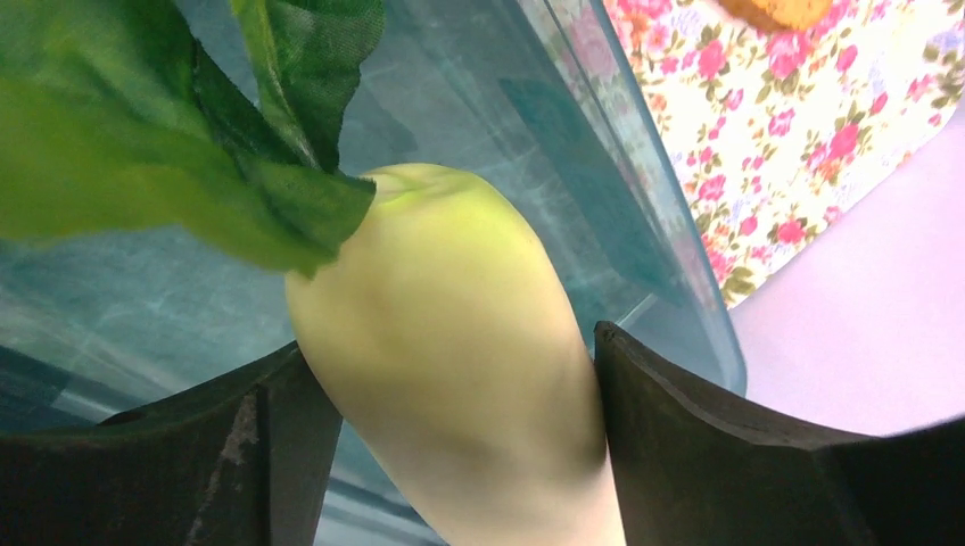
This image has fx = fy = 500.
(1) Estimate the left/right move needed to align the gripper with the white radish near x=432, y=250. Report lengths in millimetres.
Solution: 6 mm left
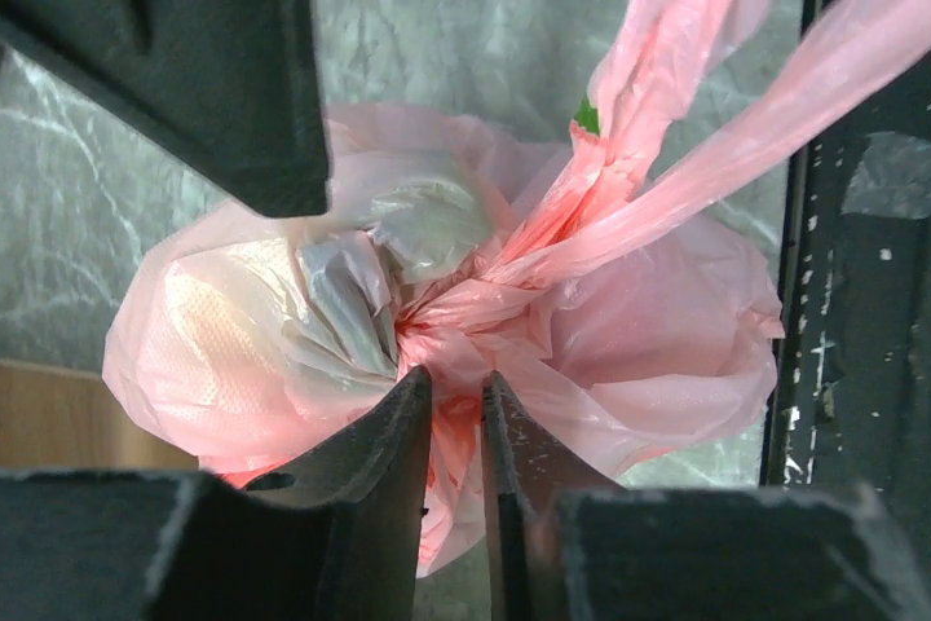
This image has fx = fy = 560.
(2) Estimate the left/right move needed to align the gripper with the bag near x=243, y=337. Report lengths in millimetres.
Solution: 56 mm left
